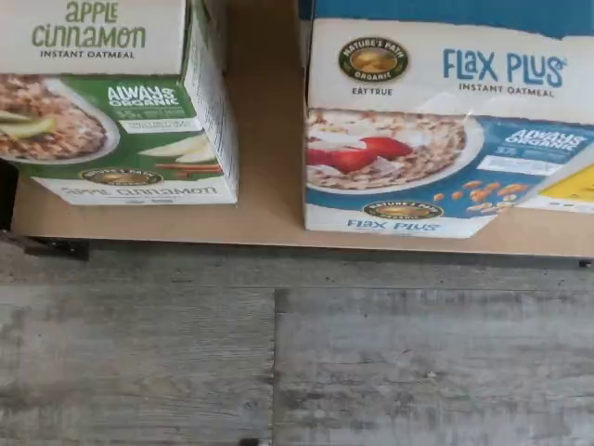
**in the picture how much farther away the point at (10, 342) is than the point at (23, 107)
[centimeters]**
approx. 24.3 centimeters

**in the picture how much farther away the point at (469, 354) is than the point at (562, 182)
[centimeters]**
approx. 13.2 centimeters

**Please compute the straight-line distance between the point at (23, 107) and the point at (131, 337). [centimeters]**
approx. 28.5 centimeters

